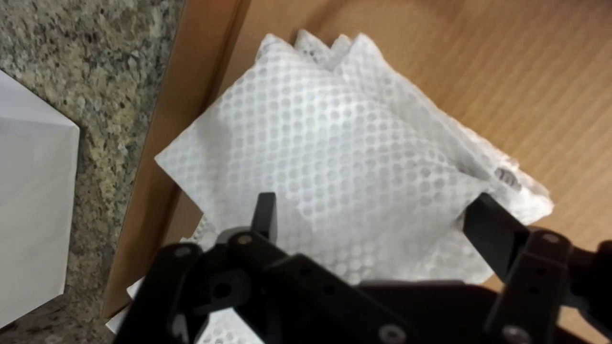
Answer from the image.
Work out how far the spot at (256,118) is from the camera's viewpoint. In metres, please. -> Roughly 0.181 m from the viewpoint.
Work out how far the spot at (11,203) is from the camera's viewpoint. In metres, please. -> Roughly 0.305 m from the viewpoint.
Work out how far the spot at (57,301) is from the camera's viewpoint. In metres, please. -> Roughly 0.435 m from the viewpoint.
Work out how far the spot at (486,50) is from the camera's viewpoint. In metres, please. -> Roughly 0.183 m from the viewpoint.
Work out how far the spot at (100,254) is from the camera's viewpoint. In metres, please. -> Roughly 0.374 m from the viewpoint.
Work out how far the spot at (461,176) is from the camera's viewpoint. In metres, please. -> Roughly 0.151 m from the viewpoint.
